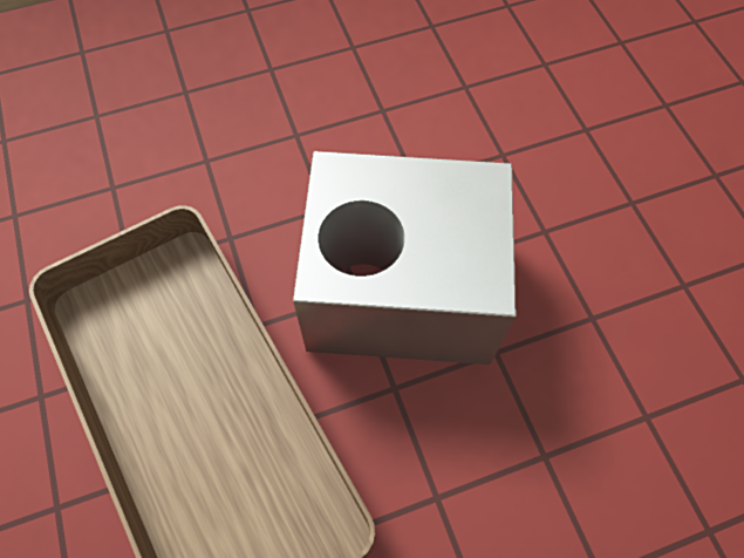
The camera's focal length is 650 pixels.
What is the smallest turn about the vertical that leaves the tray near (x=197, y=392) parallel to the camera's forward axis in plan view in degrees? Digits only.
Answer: 32
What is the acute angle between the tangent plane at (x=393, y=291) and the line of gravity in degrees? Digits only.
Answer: 90
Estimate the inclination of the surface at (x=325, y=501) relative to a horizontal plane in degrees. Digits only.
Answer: 0
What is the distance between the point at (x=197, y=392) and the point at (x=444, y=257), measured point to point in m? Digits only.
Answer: 0.116
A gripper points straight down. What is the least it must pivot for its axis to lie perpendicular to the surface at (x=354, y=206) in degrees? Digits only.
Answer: 89
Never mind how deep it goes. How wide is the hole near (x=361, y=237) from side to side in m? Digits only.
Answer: 0.032
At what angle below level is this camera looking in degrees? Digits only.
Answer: 64
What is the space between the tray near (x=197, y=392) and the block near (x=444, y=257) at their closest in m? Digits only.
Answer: 0.011
